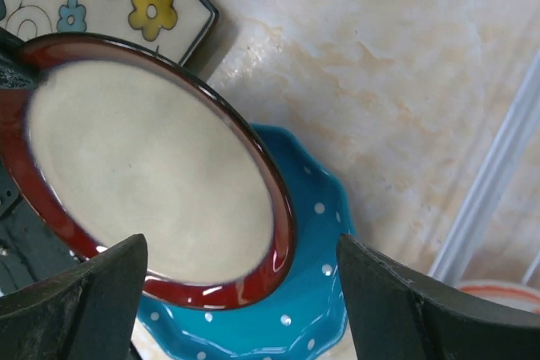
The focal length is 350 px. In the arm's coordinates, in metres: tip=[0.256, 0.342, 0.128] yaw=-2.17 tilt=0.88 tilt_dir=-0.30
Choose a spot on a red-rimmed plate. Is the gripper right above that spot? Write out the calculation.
Red-rimmed plate: at (49, 51)
Going straight down, the gripper lands at: (272, 228)
Gap right in the picture: about -0.097 m
Gap up in the picture: about 0.089 m
Picture right, in the arm's axes = (cos(yaw), sin(yaw)) = (cos(-2.17), sin(-2.17)) = (-0.564, -0.826)
Picture up, in the arm's axes = (-sin(yaw), cos(yaw)) = (0.826, -0.564)
Move = gap right * picture right + gap up * picture up = -0.097 * (-0.564, -0.826) + 0.089 * (0.826, -0.564) = (0.128, 0.030) m
New position = tip + move = (0.256, 0.342) + (0.128, 0.030) = (0.384, 0.372) m
Distance to move = sqrt(0.128^2 + 0.030^2) = 0.131 m
Lined up (within 0.02 m)? 0.131 >= 0.02, so no
